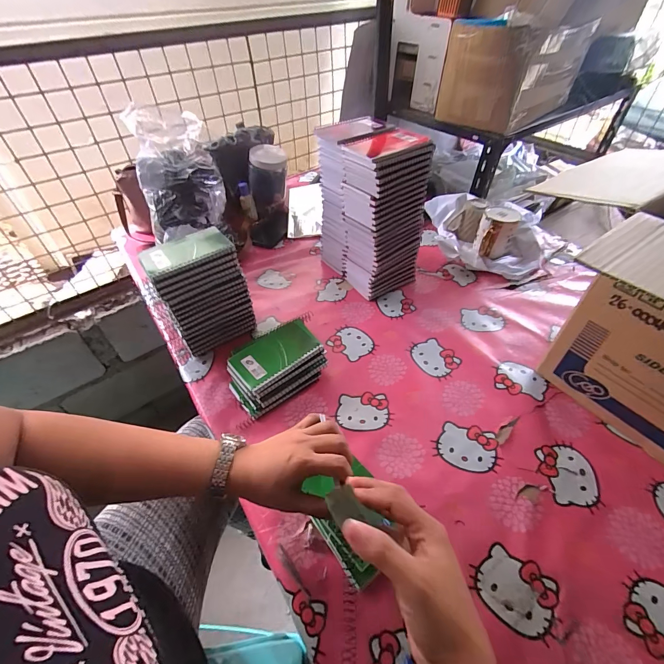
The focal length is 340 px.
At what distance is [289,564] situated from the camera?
1.326 ft

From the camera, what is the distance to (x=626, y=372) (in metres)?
0.456

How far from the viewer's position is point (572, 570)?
0.394 meters

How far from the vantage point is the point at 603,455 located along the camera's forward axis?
1.582ft

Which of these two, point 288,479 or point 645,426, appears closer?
point 288,479

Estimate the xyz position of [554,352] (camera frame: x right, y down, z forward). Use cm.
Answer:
(35.2, 3.2, 54.3)

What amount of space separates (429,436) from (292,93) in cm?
103.5

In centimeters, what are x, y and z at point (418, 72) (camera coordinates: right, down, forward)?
(26.2, -78.5, 104.0)

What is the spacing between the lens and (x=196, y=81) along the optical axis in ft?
2.816

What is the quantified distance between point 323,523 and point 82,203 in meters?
0.942

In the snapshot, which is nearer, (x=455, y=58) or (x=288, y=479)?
(x=288, y=479)

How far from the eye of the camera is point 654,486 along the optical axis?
45.0 centimetres

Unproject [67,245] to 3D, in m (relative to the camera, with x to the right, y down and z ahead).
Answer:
(-0.689, -0.224, 0.894)

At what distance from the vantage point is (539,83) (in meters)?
0.903

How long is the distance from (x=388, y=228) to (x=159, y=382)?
0.944 meters

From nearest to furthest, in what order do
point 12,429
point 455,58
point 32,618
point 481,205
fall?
1. point 32,618
2. point 12,429
3. point 481,205
4. point 455,58

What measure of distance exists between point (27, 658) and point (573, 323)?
0.620 m

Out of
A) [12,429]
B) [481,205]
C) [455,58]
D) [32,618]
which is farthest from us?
[455,58]

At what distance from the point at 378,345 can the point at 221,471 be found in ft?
1.197

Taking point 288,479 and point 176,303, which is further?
point 176,303

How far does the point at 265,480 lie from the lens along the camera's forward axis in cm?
34.8

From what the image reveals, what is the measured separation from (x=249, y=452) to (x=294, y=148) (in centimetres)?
104.6

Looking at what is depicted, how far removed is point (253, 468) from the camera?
35.4cm
